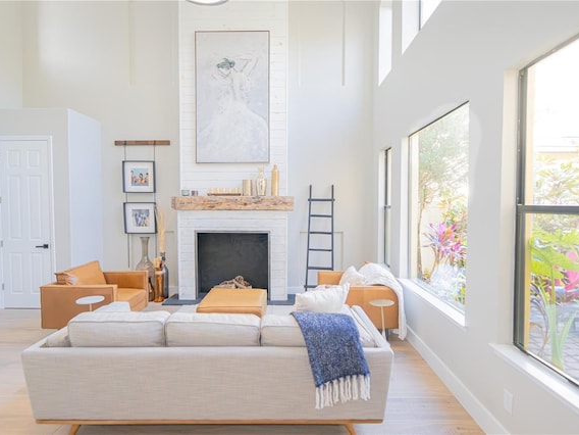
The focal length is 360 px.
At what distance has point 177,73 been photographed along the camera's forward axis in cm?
603

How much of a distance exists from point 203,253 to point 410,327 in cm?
342

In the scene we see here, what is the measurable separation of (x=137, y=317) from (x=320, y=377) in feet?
4.01

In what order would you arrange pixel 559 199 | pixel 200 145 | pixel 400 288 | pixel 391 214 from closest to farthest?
pixel 559 199, pixel 400 288, pixel 391 214, pixel 200 145

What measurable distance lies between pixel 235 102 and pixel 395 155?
2.67m

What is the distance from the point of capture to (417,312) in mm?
3795

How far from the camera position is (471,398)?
8.58 feet

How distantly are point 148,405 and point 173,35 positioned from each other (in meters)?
5.77

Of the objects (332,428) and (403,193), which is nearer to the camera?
(332,428)

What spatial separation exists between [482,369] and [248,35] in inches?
212

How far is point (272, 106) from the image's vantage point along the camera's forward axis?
5.70 metres

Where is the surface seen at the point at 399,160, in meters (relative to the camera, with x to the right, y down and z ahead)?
(1.35, -0.70, 4.41)

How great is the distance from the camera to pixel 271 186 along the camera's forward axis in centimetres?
570

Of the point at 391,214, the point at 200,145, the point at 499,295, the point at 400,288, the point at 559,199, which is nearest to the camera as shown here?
the point at 559,199

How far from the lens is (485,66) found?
8.00 feet

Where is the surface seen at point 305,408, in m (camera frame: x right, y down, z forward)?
(0.10, 1.16, 2.18)

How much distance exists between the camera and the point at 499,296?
2278mm

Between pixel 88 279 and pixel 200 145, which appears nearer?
pixel 88 279

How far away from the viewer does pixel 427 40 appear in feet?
11.2

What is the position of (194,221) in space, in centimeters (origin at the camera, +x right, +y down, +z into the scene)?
(-150, 5, 565)

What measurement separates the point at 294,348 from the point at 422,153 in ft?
9.06

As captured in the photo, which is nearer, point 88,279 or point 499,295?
point 499,295

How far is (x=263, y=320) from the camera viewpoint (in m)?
2.33
